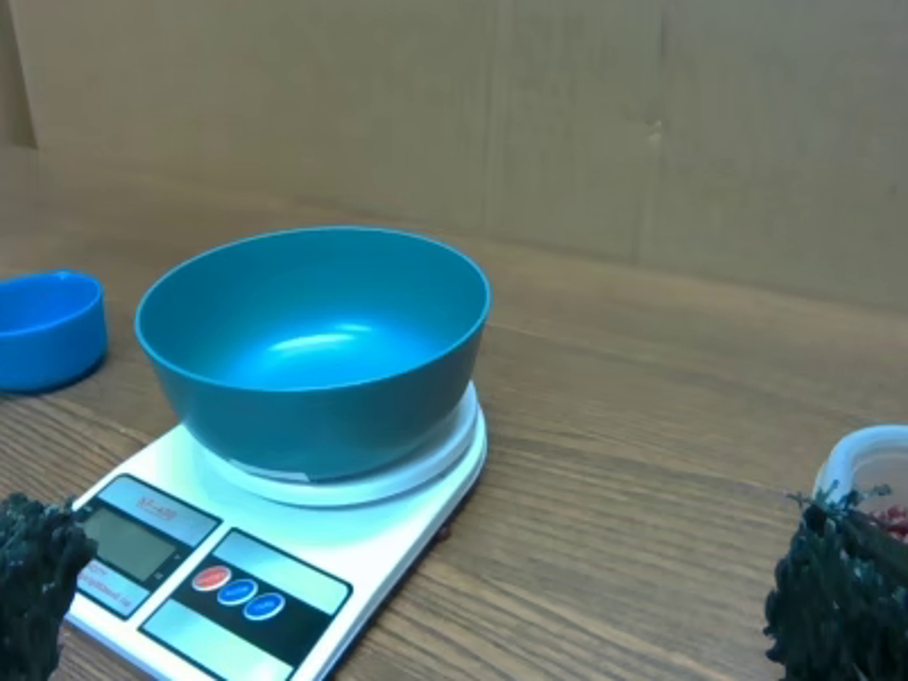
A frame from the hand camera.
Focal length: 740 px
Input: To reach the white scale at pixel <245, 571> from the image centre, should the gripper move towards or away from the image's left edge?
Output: towards
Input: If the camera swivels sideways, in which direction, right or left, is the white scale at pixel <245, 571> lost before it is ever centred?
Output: right
